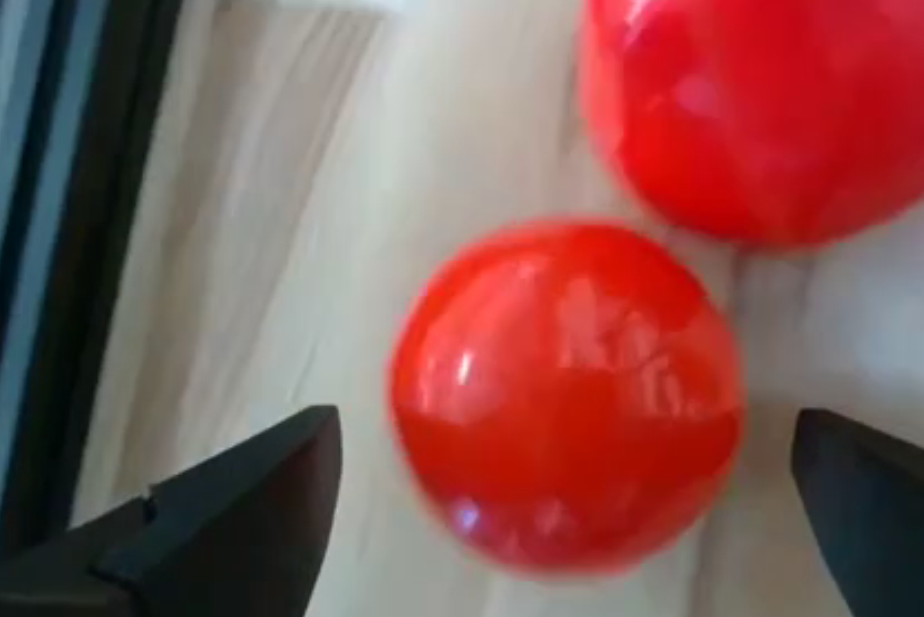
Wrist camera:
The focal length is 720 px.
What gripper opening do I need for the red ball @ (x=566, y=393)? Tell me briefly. Side to side, the width of the red ball @ (x=566, y=393) is about 5.3 centimeters.
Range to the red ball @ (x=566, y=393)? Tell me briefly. Seen from the camera, the red ball @ (x=566, y=393) lies at a depth of 9.7 centimeters.
